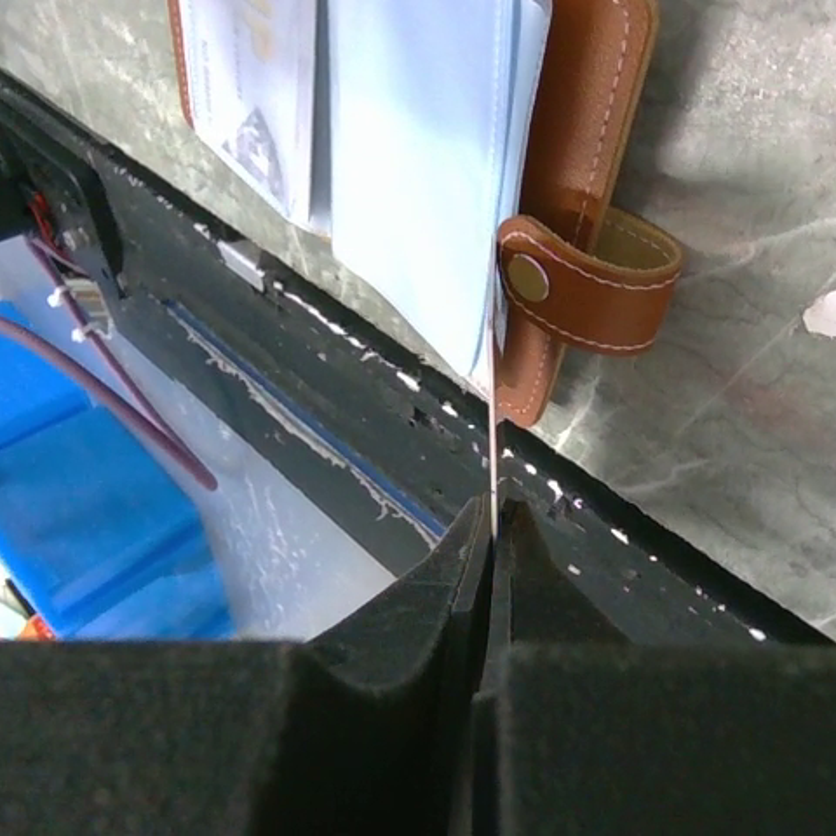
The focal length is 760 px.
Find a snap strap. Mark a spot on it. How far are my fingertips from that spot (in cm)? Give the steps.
Where the fingertips would meet: pixel (499, 509), depth ≈ 14.9 cm
Snap strap: pixel (587, 279), depth ≈ 12.7 cm
Ahead = object depth - fingertip depth = 12.7 - 14.9 = -2.2 cm
Right of the fingertips ≈ 1.6 cm
Down from the fingertips ≈ -4.1 cm
Distance = sqrt(ahead^2 + right^2 + down^2) = sqrt((-2.2)^2 + 1.6^2 + (-4.1)^2) = 4.9 cm
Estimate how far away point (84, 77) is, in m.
0.30
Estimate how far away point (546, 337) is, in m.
0.15
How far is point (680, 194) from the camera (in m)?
0.13
